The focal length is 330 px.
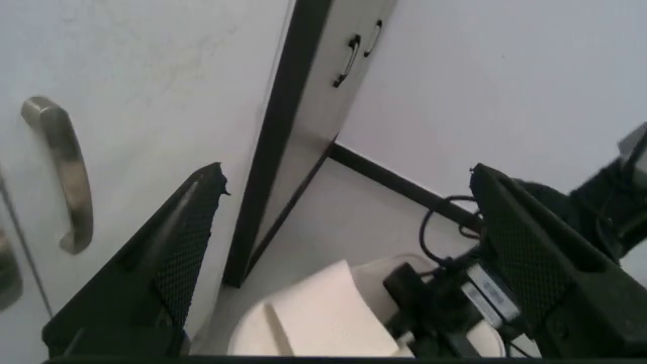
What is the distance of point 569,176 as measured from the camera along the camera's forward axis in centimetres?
129.7

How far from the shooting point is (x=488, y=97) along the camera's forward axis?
103.7 centimetres

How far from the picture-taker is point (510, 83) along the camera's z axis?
1.015 m

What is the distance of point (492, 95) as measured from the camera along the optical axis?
1033mm

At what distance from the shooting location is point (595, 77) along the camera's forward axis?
1.014 meters

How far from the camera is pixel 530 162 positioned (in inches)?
50.00

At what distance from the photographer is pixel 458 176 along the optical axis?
1384 mm

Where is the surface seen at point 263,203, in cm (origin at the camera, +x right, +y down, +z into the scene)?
(-11.8, 3.5, 68.3)

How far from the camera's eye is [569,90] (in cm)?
106.7

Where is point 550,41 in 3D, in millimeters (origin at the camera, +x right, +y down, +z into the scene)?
(705, -443, 989)

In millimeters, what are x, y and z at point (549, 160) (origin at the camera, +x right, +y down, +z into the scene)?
(881, -102, 1245)

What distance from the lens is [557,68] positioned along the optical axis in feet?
3.379
